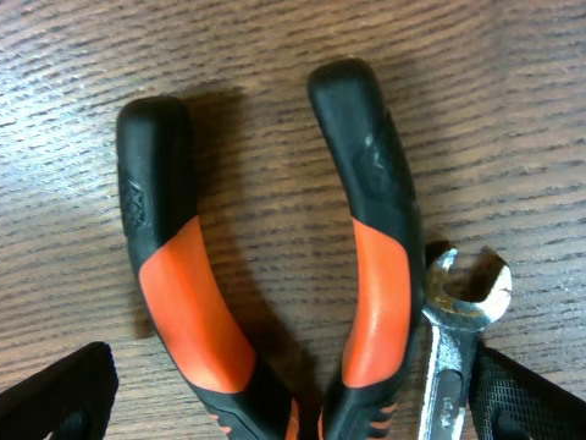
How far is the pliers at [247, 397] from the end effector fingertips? Approximately 0.014 m.
